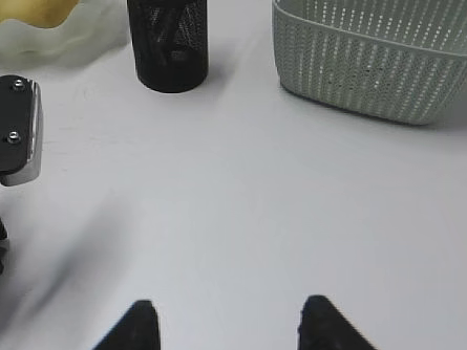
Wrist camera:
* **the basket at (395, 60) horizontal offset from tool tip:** Right by 149 mm.
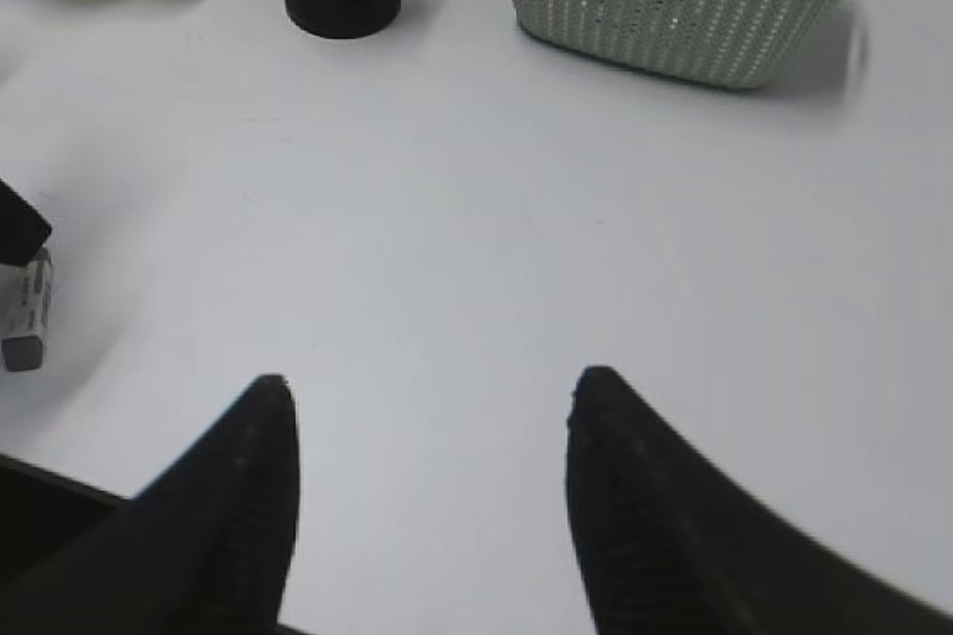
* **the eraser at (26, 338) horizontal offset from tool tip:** Left by 179 mm.
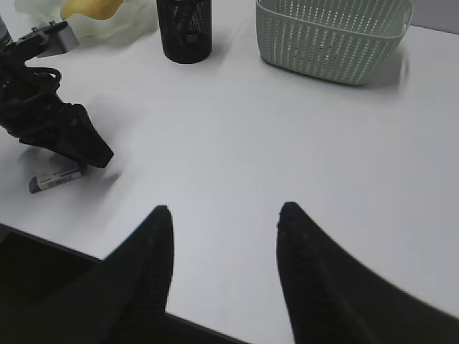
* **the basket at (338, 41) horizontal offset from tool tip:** Right by 149 mm.
